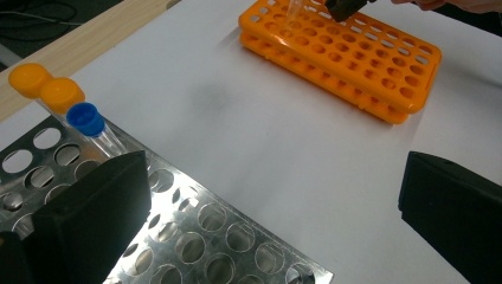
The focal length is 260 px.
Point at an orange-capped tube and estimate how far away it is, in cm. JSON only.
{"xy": [62, 94], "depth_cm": 15.2}
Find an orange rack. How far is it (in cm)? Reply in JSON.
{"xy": [373, 64], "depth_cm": 31.2}
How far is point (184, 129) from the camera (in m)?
0.293
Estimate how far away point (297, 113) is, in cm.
31.8
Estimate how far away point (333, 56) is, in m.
0.311
